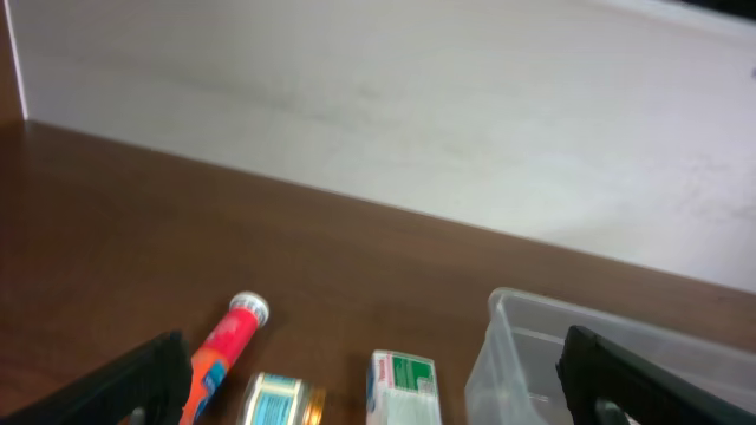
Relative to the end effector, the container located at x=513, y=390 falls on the right.
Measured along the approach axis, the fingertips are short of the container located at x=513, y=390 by 0.084 m.
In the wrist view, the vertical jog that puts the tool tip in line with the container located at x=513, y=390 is 0.118 m down.
